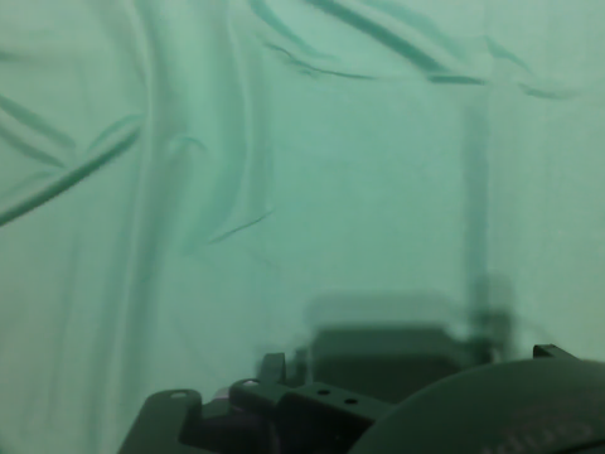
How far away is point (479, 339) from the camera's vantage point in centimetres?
42.3

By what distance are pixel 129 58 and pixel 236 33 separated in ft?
0.265

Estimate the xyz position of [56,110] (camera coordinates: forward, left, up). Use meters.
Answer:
(0.424, 0.181, 0.086)

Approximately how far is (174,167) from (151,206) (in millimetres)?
34

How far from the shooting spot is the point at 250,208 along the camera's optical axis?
0.423 meters

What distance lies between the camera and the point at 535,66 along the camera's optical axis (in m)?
0.418

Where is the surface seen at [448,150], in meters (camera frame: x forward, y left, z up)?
(0.420, -0.108, 0.056)

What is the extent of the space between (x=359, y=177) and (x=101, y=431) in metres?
0.270

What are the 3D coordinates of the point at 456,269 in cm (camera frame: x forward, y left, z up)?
(42.2, -11.5, -3.1)

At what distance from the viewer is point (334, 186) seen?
0.422 metres

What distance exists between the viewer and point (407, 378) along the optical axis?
423mm

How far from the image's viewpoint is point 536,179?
0.420m

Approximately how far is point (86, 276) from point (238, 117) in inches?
6.43

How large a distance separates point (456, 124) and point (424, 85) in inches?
1.48

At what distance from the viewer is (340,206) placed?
0.422m

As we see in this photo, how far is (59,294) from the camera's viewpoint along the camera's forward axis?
426mm

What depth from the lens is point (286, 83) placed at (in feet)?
1.382

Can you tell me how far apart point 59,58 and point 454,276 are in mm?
332
